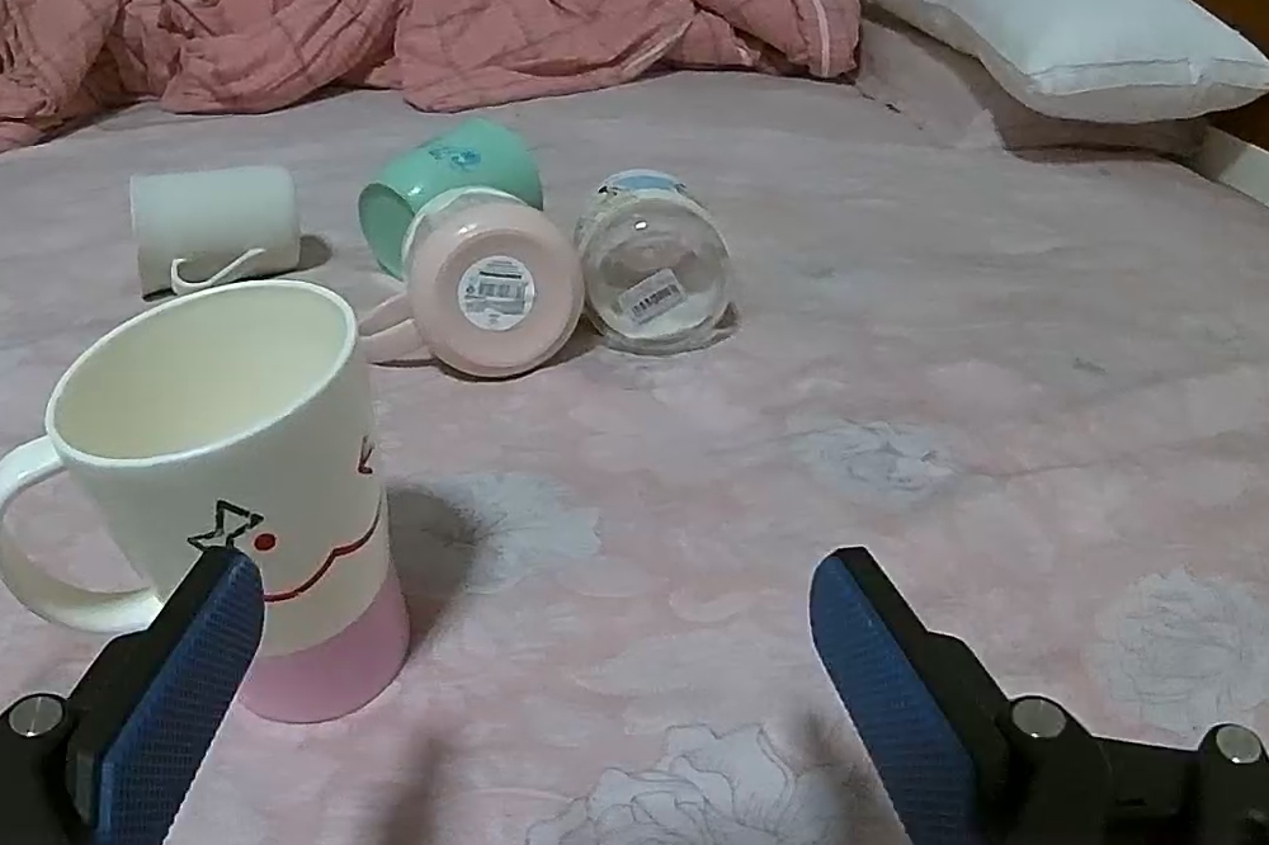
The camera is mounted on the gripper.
If the image were flipped left-to-right, on which side of the white mug at [215, 226] would the pink mug at [493, 292] be, left or right?

Left.

Which edge of the photo, left or right, is the white mug at [215, 226] nearer to?

Left.

